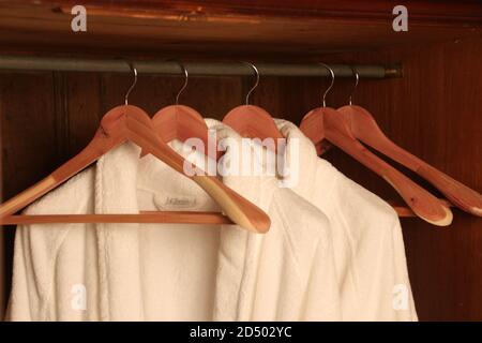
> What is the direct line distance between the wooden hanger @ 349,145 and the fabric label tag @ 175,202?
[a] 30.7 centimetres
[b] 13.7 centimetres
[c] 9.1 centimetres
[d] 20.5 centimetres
a
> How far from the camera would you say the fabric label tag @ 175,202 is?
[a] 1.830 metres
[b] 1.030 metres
a
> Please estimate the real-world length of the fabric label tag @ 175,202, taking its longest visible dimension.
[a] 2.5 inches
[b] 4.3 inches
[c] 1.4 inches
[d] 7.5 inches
a
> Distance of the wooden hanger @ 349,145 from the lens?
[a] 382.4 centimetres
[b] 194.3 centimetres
b
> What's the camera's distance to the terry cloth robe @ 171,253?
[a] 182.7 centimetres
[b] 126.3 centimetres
a
